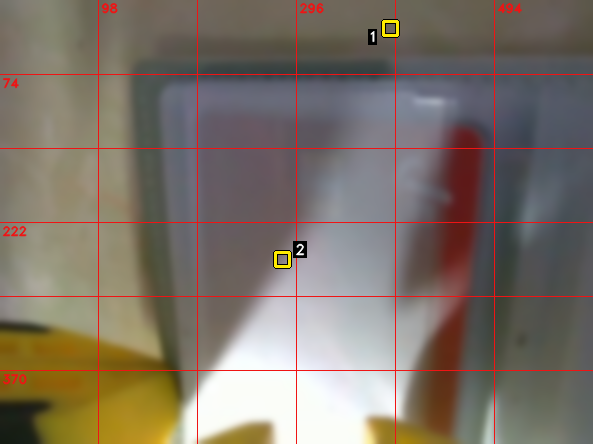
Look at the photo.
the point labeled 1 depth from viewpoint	3.5 inches.
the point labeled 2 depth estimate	3.9 inches.
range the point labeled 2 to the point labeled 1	1.8 inches.
